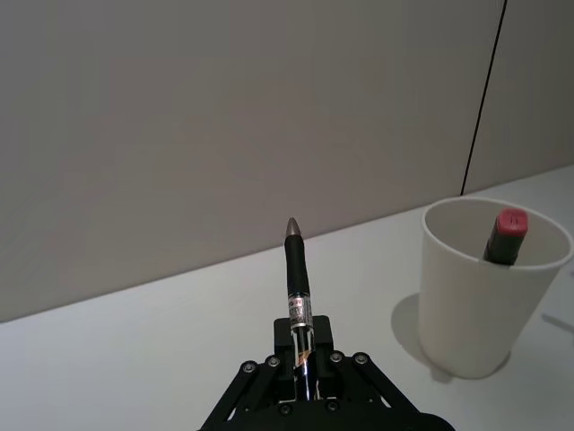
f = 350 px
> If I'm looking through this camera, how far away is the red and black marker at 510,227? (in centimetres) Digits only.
16.8
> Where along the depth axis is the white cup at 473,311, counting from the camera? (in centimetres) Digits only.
21.5
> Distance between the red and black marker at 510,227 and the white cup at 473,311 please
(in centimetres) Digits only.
7.2
